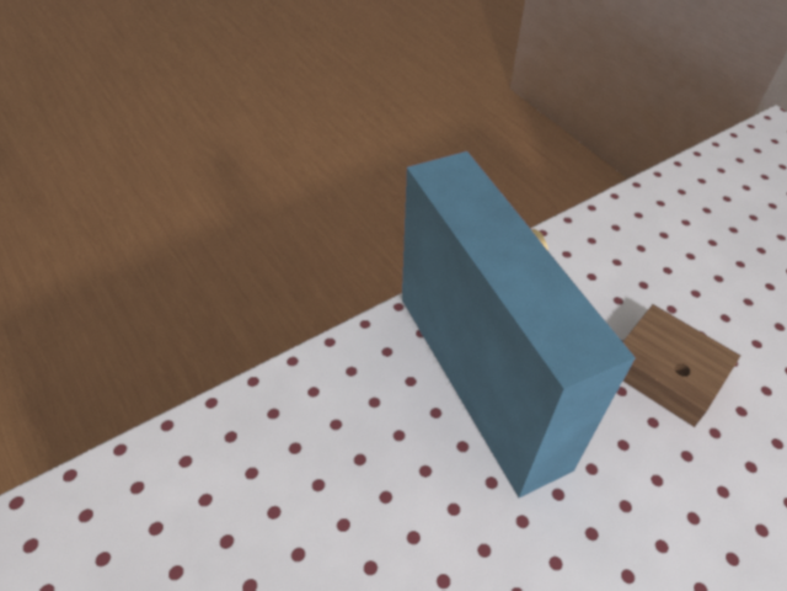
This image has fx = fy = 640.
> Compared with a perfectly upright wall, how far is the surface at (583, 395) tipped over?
~0 deg
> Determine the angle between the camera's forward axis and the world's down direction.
~40 deg
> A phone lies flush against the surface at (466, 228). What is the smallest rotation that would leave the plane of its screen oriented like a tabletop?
~0 deg
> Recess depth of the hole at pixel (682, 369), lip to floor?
~0.010 meters
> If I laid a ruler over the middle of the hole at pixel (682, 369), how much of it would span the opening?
~0.012 meters
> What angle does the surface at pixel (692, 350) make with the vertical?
~90 deg
